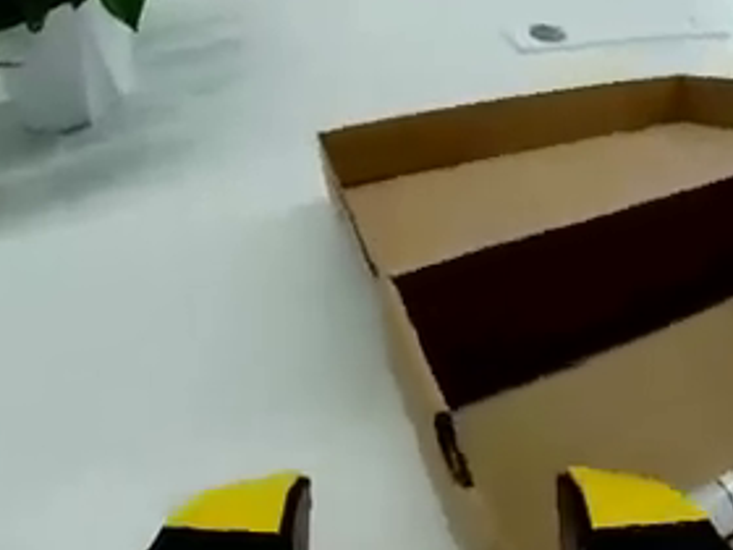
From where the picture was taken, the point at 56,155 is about 0.450 meters away.
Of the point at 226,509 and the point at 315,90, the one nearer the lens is the point at 226,509.
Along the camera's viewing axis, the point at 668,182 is 0.248 meters out.
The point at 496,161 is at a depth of 0.360 meters.
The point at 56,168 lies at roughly 0.437 meters from the camera.
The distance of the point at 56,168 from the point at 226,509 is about 0.450 meters.
